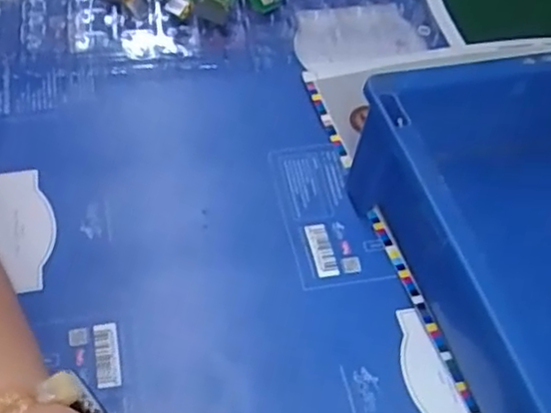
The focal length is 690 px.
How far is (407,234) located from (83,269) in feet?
0.56

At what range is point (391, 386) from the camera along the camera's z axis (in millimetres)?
320

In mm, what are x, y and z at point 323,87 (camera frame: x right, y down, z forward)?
(30, -73, 438)

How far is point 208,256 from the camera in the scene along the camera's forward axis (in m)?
0.36

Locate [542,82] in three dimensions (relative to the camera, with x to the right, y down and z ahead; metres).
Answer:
(0.141, -0.065, 0.378)

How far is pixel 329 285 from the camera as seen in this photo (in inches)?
13.81

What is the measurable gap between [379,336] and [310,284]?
0.04 metres

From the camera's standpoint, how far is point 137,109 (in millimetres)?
416

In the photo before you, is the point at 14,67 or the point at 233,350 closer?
the point at 233,350

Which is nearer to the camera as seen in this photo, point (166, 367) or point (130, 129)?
point (166, 367)

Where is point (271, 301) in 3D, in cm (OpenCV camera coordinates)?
(-0.2, 4.8, 34.5)

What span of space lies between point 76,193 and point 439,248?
0.20 m

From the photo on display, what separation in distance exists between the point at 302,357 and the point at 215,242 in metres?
0.08

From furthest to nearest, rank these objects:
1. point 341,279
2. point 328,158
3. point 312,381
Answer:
point 328,158, point 341,279, point 312,381

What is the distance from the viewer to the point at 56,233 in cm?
35.9

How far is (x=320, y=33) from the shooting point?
456mm

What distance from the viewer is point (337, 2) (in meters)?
0.48

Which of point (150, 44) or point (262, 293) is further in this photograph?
point (150, 44)

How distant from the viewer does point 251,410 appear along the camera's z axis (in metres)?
0.31

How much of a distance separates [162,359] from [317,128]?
0.17m

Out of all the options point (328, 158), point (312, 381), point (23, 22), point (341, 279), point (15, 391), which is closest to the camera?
point (15, 391)

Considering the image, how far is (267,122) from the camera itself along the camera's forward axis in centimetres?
41.1

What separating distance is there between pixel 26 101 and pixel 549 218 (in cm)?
30.6
